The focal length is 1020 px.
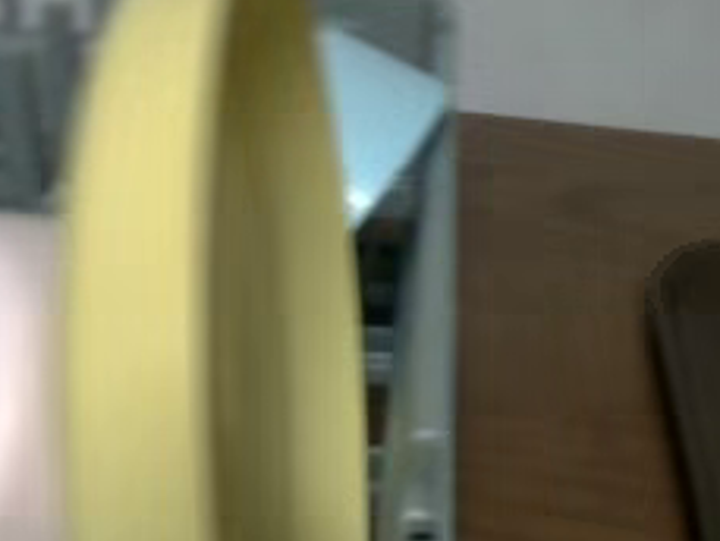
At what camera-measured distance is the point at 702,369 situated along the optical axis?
0.398 metres

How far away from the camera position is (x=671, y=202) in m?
0.524

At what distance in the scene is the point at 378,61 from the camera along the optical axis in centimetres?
33.0

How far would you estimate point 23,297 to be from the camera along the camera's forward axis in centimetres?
21.4

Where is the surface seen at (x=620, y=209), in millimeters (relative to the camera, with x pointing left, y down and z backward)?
(-135, -32, -515)

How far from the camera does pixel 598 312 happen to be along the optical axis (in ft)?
1.421

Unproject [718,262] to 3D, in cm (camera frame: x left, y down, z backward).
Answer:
(-17.1, -0.4, -46.7)

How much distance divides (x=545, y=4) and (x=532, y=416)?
287 mm

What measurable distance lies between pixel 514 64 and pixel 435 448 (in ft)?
1.370

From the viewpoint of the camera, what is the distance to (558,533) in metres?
0.324

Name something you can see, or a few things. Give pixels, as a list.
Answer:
- yellow plate (218,341)

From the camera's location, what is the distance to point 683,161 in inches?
22.30

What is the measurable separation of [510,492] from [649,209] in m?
0.228

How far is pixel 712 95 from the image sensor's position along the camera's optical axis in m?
0.583
